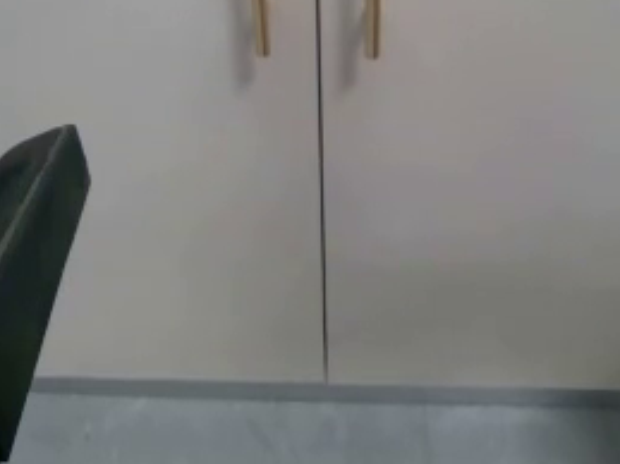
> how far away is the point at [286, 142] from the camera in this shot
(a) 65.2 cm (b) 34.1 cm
a
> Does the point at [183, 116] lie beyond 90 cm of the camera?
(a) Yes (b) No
b
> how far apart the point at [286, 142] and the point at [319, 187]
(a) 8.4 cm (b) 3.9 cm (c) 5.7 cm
c
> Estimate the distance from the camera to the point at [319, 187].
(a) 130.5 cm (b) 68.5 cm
b
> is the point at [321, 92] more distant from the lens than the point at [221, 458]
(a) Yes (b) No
b
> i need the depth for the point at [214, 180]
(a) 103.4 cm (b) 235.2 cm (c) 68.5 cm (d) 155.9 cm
c
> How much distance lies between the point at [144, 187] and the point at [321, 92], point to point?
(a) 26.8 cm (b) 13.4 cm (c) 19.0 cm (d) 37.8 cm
c
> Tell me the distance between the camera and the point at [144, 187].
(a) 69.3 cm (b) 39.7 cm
a
